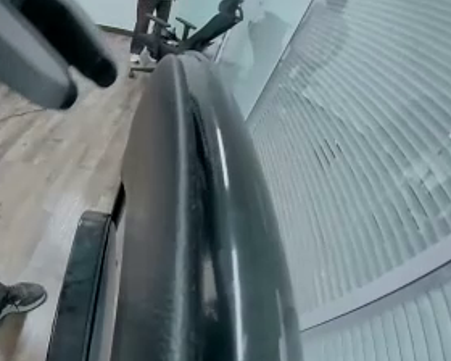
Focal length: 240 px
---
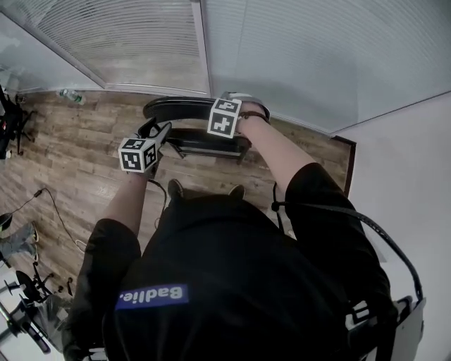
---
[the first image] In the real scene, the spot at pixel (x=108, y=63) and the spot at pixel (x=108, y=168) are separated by 56.6 inches, point to point.
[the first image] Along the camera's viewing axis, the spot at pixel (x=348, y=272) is 19.3 inches out.
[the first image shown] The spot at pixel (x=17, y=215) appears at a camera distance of 37.7 inches.
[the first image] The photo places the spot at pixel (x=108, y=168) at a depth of 57.6 inches.
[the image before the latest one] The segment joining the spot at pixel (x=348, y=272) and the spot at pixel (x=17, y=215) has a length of 54.8 inches.
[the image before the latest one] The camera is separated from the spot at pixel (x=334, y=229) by 23.2 inches.
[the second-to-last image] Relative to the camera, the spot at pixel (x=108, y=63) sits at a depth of 6.9 inches.
